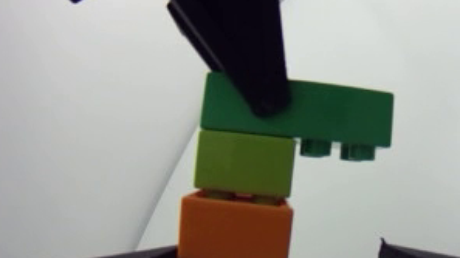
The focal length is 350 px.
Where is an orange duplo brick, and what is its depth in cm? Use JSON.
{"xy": [234, 232], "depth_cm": 10.0}
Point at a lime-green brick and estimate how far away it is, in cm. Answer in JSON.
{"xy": [245, 162], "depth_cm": 10.8}
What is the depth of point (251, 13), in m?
0.100
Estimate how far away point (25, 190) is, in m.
0.549
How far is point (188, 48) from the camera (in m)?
0.831
